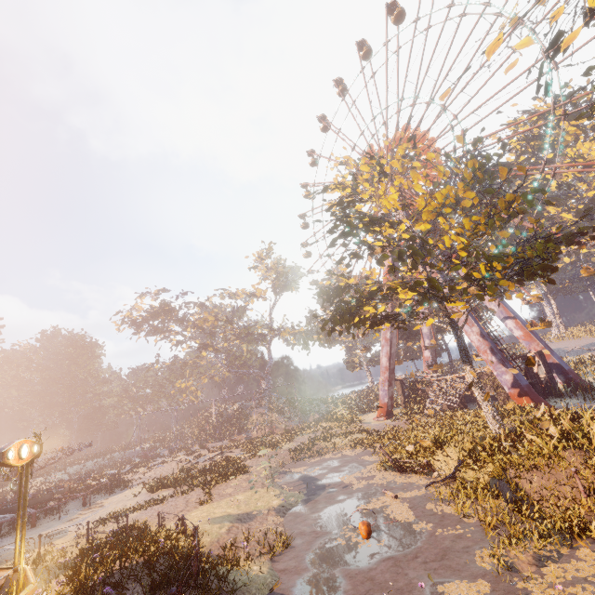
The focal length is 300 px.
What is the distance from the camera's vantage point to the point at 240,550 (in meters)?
11.1

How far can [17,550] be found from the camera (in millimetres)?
9398

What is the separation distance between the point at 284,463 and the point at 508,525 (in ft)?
56.8

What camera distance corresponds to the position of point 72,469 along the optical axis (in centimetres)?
4131

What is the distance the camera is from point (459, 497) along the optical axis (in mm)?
11445

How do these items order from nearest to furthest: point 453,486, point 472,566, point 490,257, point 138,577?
point 472,566
point 138,577
point 490,257
point 453,486

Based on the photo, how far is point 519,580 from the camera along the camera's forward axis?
7.33 metres

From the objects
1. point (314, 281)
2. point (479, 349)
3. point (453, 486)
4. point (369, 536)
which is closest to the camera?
point (369, 536)

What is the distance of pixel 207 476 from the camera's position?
22.7 m

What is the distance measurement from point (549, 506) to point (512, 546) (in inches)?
100

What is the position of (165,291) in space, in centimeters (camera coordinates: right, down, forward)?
(-2140, -98, 4806)

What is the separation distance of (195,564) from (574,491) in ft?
40.6

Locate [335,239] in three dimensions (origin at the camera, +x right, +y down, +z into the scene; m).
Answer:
(1.81, -2.79, 14.27)

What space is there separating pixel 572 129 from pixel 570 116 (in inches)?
85.5

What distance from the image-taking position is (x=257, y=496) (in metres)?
16.4

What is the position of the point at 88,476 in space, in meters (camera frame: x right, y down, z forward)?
(-17.05, 14.62, 24.30)

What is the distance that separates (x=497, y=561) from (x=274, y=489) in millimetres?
12179

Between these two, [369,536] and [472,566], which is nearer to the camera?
[472,566]

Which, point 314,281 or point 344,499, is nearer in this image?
point 344,499

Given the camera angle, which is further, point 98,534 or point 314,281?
point 314,281

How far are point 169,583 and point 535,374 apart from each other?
27.8 metres

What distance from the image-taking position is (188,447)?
44.8 m

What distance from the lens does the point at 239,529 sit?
1291 cm
